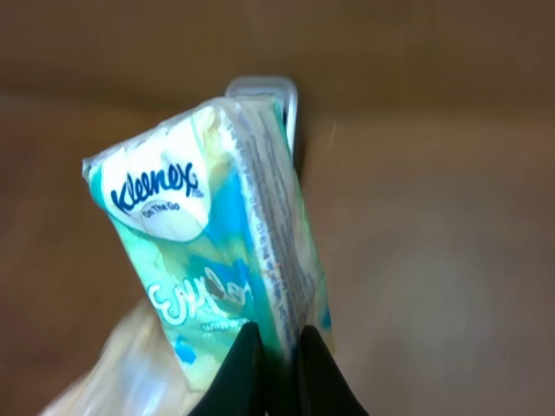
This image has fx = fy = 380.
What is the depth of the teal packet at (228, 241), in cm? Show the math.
True size ≈ 6.1 cm
Endpoints: (170, 119), (289, 366)
Size in pixels = √((289 − 170)² + (366 − 119)²) = 274 px
Depth = focal length × true size / size in pixels = 380 × 6.1 / 274 = 8.5 cm
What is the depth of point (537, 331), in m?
0.352
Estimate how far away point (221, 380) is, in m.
0.065
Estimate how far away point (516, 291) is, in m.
0.368
